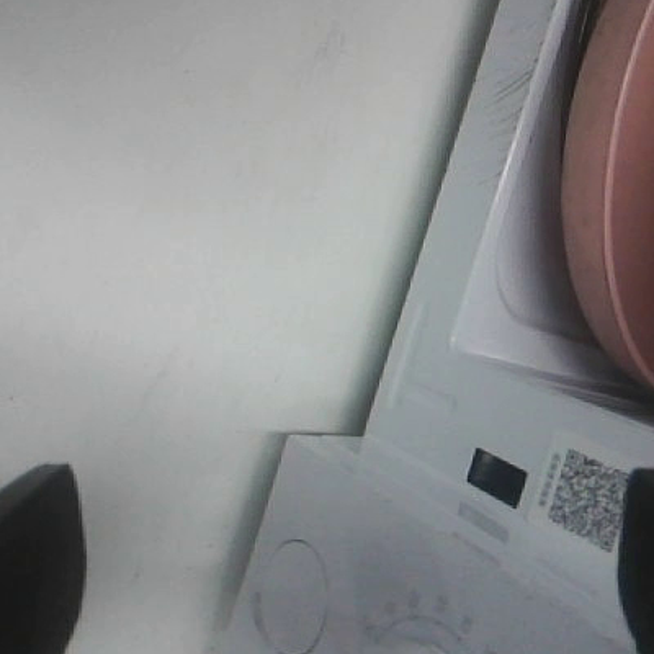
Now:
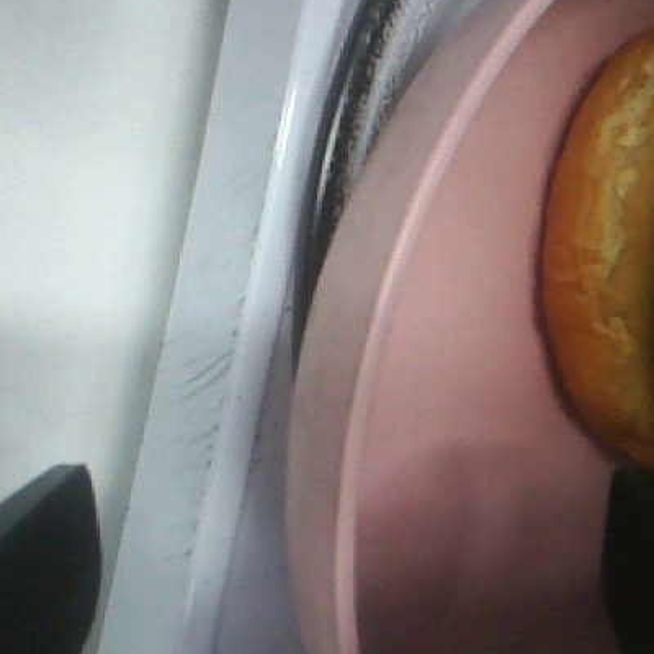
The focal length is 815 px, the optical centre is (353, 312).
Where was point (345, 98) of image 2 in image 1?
out of view
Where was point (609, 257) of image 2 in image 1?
out of view
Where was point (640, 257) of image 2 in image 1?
out of view
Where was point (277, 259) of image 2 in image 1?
[561, 19]
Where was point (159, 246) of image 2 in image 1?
[469, 28]
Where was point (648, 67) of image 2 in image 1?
out of view
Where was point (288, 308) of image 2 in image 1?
[562, 47]
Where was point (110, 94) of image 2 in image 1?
out of view
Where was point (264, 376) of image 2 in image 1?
[545, 83]
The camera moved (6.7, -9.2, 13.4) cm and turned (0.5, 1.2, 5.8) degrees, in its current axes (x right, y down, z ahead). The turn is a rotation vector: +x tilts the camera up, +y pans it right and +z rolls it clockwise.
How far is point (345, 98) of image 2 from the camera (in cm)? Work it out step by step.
In image 1: out of view, so can't triangulate
Estimated depth ≈ 14.1 cm
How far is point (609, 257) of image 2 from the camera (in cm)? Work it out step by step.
In image 1: out of view, so can't triangulate
Estimated depth ≈ 15.5 cm
